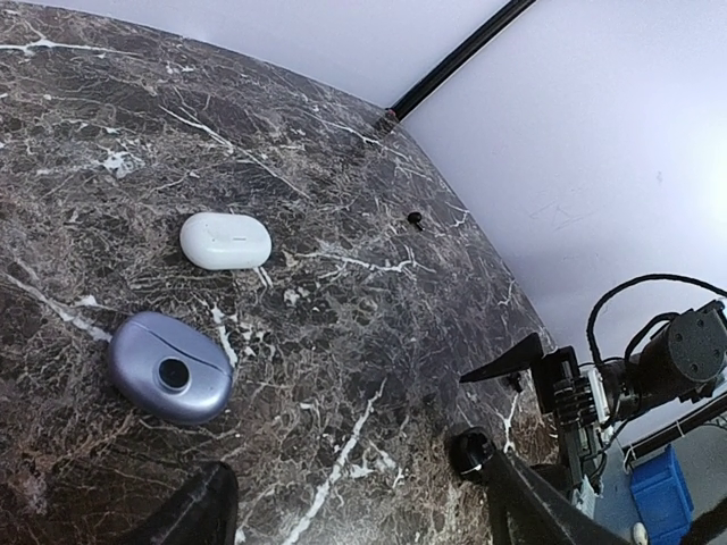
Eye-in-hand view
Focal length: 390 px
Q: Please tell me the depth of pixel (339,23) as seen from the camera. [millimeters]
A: about 565 mm
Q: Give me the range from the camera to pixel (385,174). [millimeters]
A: about 568 mm
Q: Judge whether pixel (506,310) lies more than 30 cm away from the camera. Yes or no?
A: yes
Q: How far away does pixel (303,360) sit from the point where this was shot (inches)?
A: about 10.0 in
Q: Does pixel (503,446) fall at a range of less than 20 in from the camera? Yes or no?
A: yes
